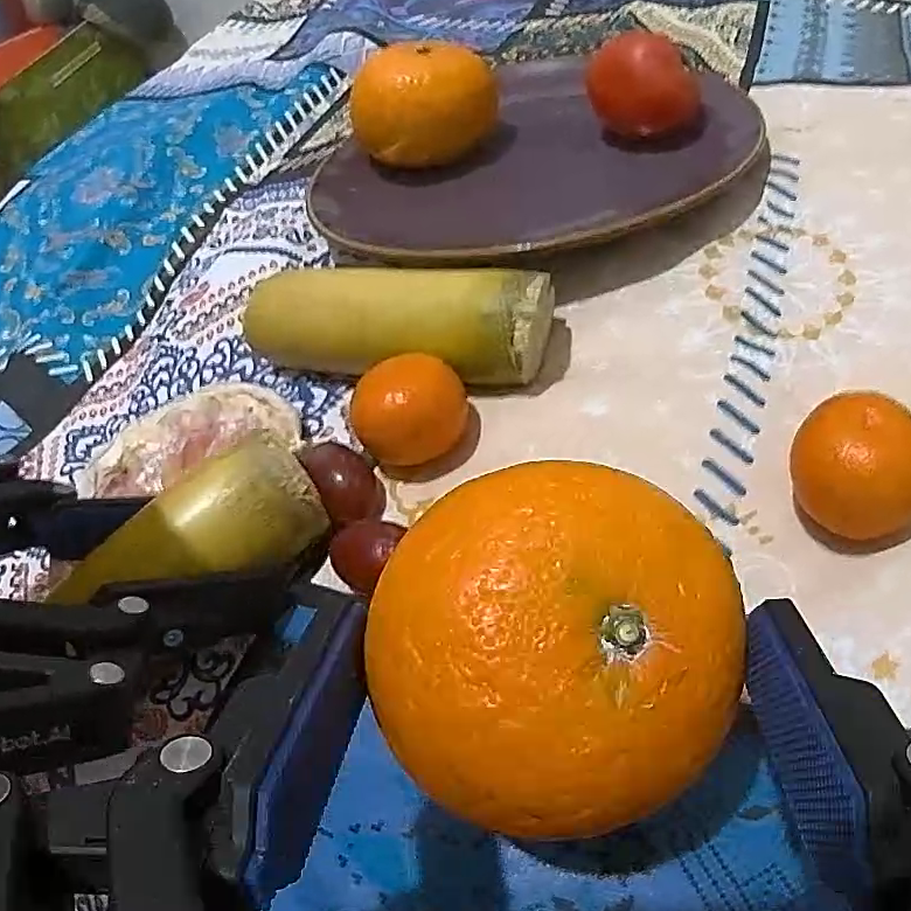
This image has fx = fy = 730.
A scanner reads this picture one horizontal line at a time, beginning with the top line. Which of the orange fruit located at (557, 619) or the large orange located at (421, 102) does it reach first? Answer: the large orange
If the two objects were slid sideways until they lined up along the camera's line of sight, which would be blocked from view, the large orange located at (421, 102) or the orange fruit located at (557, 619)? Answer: the large orange
